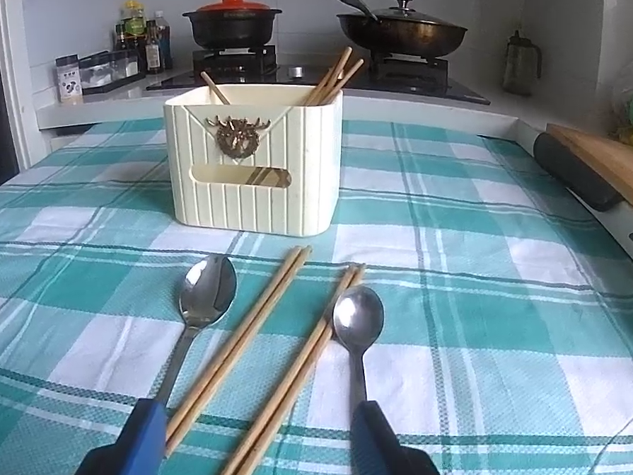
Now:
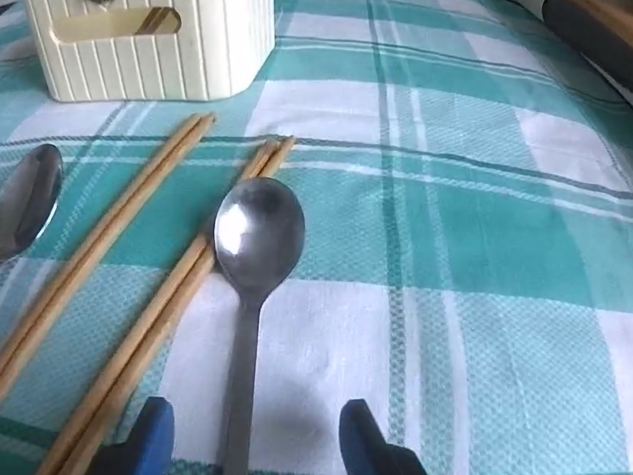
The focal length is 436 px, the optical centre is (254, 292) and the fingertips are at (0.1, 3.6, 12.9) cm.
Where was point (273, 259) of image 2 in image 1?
[368, 331]
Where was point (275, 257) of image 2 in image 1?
[369, 330]
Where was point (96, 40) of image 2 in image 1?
[226, 184]
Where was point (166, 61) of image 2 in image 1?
[276, 207]
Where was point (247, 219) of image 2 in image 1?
[354, 307]
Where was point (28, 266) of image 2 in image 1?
[204, 332]
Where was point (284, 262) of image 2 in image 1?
[373, 333]
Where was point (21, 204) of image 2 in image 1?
[213, 291]
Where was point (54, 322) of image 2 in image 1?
[235, 364]
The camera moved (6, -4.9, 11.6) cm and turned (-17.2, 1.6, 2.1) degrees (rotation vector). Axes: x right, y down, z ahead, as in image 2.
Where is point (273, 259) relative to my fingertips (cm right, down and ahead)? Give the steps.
Same point in image 1: (368, 331)
Lens distortion: small
Without the rotation = (368, 331) rotated by (17.2, -1.6, -2.1) degrees = (356, 195)
Parallax in x = 356 - 273 = 83 px
Pixels from centre = 356 - 254 = 102 px
Depth = (focal length × move right - pixels from centre × move ahead) / parallax = (436 × 6 - 102 × 11.6) / 83 = (2616 - 1183.2) / 83 = 1432.8 / 83 = 17.3 cm
Right of the camera = (x - centre x) × depth / focal length = (273 - 254) × 17.3 / 436 = 0.8 cm
Down from the camera = (y - centre y) × depth / focal length = (259 - 292) × 17.3 / 436 = -1.3 cm
Offset = (right, down, depth) - fingertips = (0.8, -1.3, 17.3) - (0.1, 3.6, 12.9) = (0.7, -4.9, 4.4) cm
Would closing now pinch that exact spot? no
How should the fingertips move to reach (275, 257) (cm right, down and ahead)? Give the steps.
Same point in image 1: (369, 330)
Lens distortion: too large to triangulate
Depth ≈ 16.4 cm
Right of the camera = (x - centre x) × depth / focal length = (275 - 254) × 16.4 / 436 = 0.8 cm
Down from the camera = (y - centre y) × depth / focal length = (257 - 292) × 16.4 / 436 = -1.3 cm
Offset = (right, down, depth) - fingertips = (0.8, -1.3, 16.4) - (0.1, 3.6, 12.9) = (0.7, -4.9, 3.5) cm
Would closing now pinch that exact spot? no
